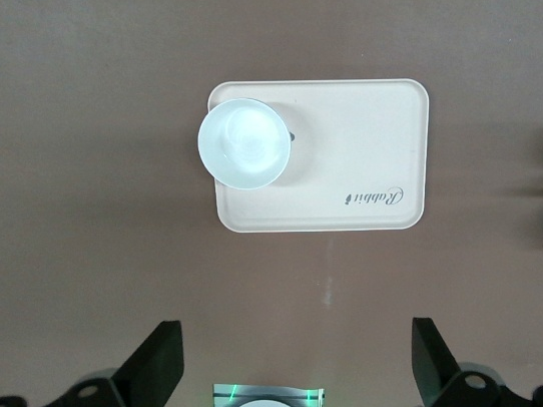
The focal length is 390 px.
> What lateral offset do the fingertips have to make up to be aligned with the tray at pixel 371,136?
right by 78 mm
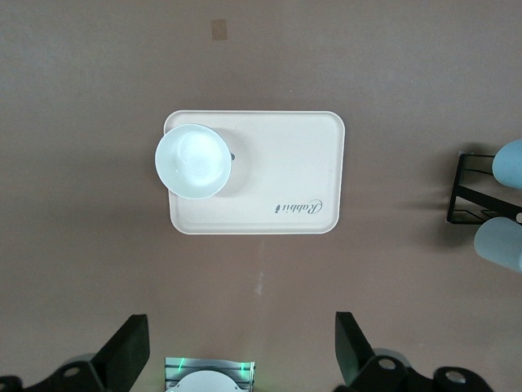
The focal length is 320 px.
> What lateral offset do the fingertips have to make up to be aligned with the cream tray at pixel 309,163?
right by 91 mm
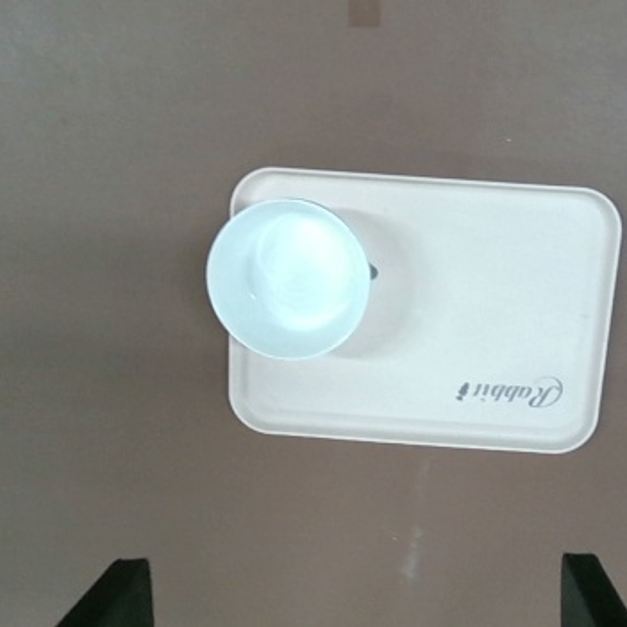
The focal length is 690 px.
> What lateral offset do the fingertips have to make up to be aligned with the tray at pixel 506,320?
right by 93 mm
